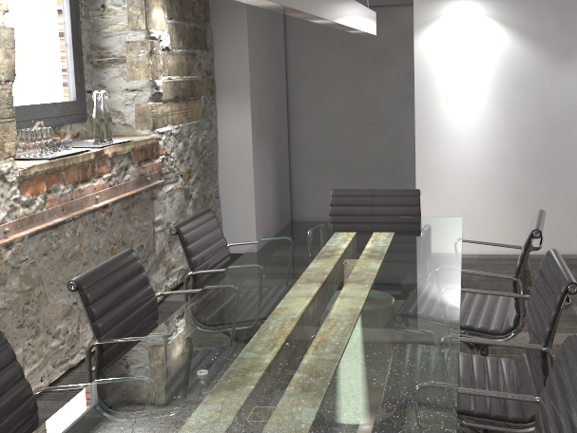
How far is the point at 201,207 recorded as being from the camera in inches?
249

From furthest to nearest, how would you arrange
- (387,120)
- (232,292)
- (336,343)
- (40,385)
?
(387,120) > (40,385) > (232,292) > (336,343)

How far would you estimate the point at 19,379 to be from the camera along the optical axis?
87.5 inches

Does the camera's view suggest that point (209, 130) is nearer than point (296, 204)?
Yes

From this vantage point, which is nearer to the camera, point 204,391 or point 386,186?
point 204,391

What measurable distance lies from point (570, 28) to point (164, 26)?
2937mm

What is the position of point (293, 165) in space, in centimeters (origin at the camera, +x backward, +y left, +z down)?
(-809, -5, -49)

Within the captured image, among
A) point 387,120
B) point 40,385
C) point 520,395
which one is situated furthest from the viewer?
point 387,120

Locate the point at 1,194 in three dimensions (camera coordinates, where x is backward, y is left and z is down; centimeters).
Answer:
(-371, 121, -10)

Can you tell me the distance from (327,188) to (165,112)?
271cm

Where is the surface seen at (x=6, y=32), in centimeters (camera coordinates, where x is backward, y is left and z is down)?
(-371, 120, -79)

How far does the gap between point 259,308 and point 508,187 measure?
4.05 m

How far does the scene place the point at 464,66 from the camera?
20.6 feet

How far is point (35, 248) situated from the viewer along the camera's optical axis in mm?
3973

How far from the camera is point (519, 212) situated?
6373 millimetres

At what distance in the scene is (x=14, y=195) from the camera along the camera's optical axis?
3804mm

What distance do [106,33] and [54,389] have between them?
3.53 m

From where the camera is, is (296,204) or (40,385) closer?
(40,385)

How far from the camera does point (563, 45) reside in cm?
609

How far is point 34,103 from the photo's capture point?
477 cm

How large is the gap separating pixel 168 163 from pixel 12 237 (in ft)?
6.76

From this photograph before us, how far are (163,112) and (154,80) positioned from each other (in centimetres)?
25

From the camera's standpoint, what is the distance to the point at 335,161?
799cm
